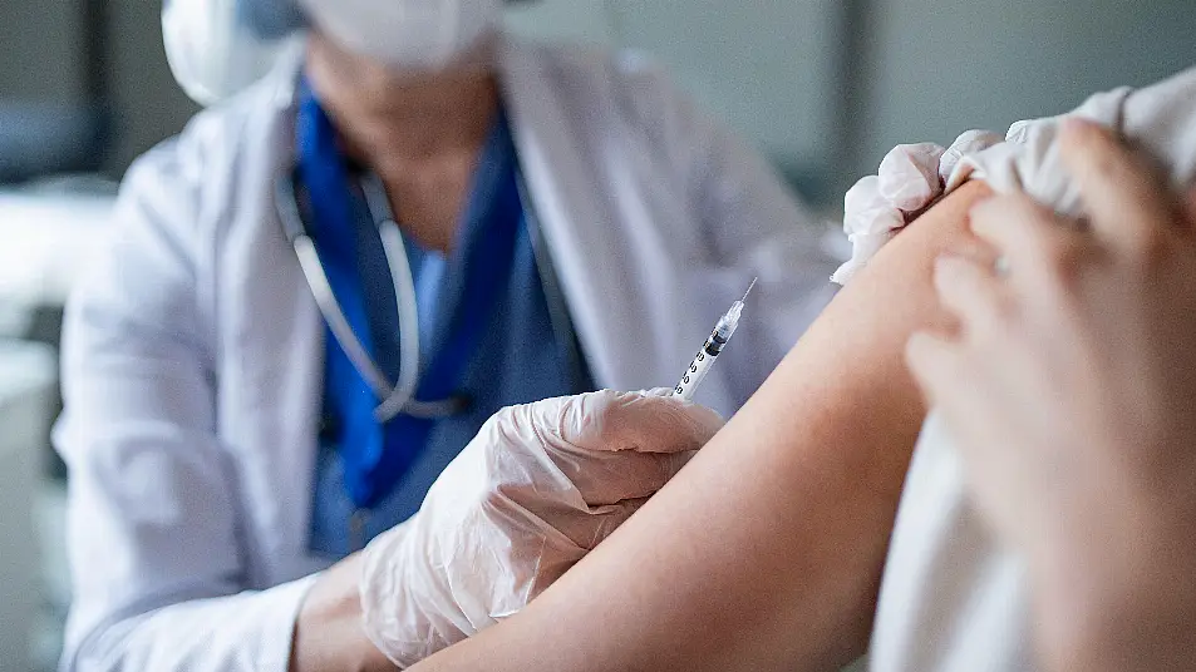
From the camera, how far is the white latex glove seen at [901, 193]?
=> Roughly 80.8 cm from the viewpoint.
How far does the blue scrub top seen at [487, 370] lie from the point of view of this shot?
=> Depth: 111.3 cm.
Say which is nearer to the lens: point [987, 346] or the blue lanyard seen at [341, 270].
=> Closer: point [987, 346]
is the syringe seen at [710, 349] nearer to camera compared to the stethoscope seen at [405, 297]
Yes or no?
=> Yes
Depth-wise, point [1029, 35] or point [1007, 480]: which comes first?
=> Point [1007, 480] sits closer.
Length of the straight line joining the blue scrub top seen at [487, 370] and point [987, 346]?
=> I get 45.3 cm.
